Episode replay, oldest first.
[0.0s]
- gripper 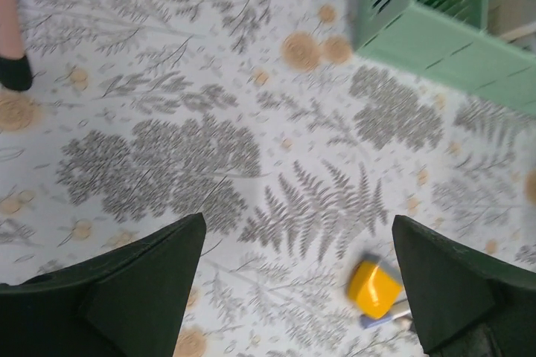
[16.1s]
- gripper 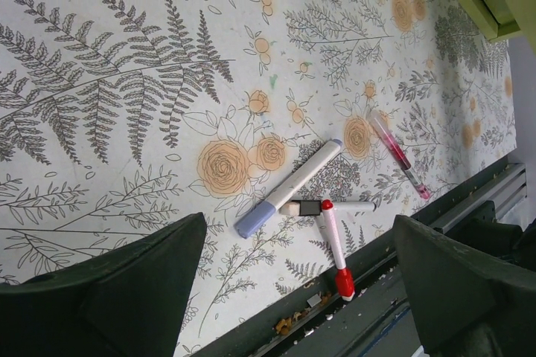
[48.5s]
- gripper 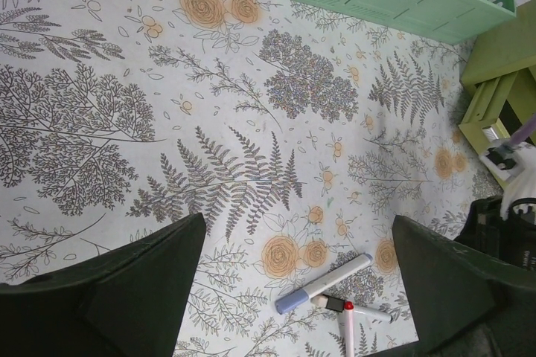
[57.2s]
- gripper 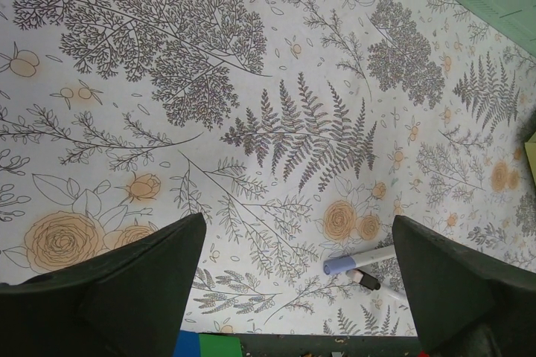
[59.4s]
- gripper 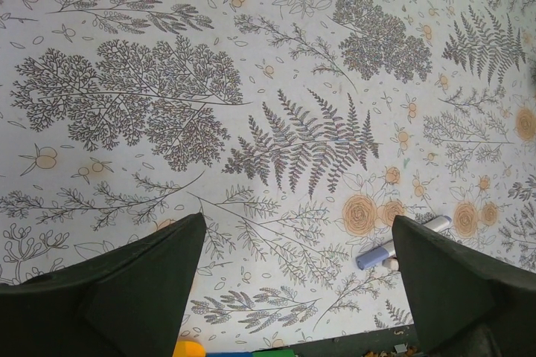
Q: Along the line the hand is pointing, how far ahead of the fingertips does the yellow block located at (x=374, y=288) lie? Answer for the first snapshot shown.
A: 35 mm ahead.
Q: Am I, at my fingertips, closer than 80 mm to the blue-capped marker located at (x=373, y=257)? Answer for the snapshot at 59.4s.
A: no
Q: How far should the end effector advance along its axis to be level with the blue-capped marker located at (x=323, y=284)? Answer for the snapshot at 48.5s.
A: 45 mm from the fingertips.
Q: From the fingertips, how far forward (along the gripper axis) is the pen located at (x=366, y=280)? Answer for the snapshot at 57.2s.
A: Something like 49 mm.
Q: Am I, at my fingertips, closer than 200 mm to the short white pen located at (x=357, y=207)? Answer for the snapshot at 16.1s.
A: yes
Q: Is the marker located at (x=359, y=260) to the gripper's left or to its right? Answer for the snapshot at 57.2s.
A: The answer is right.
